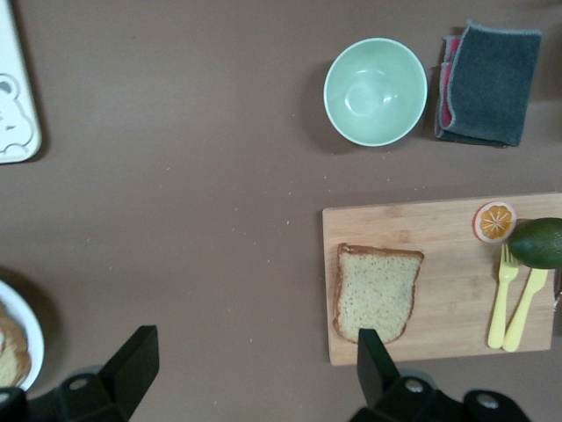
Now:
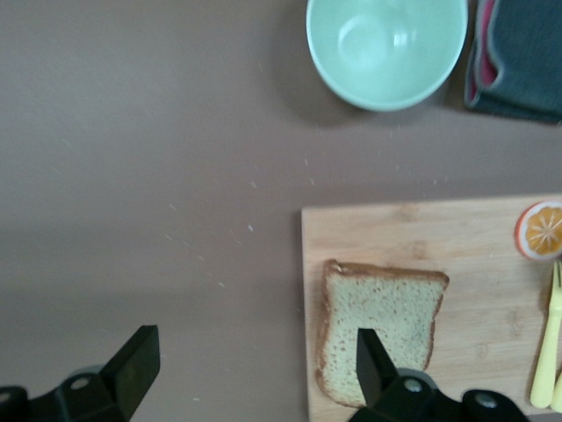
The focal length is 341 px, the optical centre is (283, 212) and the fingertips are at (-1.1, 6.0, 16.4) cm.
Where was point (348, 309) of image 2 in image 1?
[354, 276]
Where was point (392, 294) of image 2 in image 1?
[384, 266]
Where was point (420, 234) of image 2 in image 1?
[404, 225]
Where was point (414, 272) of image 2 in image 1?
[399, 252]
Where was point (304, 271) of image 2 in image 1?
[324, 251]
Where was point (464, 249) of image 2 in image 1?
[436, 235]
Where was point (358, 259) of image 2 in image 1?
[361, 243]
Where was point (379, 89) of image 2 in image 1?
[372, 132]
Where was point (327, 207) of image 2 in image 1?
[339, 208]
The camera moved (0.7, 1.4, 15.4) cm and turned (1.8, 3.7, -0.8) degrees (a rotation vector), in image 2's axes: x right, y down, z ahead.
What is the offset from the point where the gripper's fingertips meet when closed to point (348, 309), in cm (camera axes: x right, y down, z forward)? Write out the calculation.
Match in image 1: (354, 276)
Lens distortion: small
Without the rotation = (354, 276) rotated by (-1.8, -3.7, 0.8) degrees = (331, 287)
Shift in y = 287 - 309 = -22 px
Pixels from centre = 287 - 212 = 75 px
Depth = (focal length · move down - pixels from centre · move ahead) / shift = (341 · 1.4 - 75 · 15.4) / (-22) = (477.4 - 1155) / (-22) = -677.6 / (-22) = 30.8 cm
Right of the camera = (x - centre x) · depth / focal length = (348 - 283) · 30.8 / 341 = 5.9 cm
Down from the camera = (y - centre y) · depth / focal length = (309 - 212) · 30.8 / 341 = 8.8 cm
Offset = (right, down, depth) - fingertips = (5.9, 8.8, 30.8) - (-1.1, 6.0, 16.4) = (7.0, 2.8, 14.4) cm
Would closing now pinch that exact spot? no
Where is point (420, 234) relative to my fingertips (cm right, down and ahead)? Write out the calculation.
Match in image 1: (404, 225)
Lens distortion: small
Without the rotation = (404, 225) rotated by (-1.8, -3.7, 0.8) degrees = (380, 237)
Shift in x = 380 - 420 = -40 px
Pixels from centre = 380 - 283 = 97 px
Depth = (focal length · move right - pixels from centre · move ahead) / shift = (341 · 0.7 - 97 · 15.4) / (-40) = (238.7 - 1493.8) / (-40) = -1255.1 / (-40) = 31.4 cm
Right of the camera = (x - centre x) · depth / focal length = (420 - 283) · 31.4 / 341 = 12.6 cm
Down from the camera = (y - centre y) · depth / focal length = (234 - 212) · 31.4 / 341 = 2.0 cm
Offset = (right, down, depth) - fingertips = (12.6, 2.0, 31.4) - (-1.1, 6.0, 16.4) = (13.7, -4.0, 15.0) cm
Would closing now pinch that exact spot? no
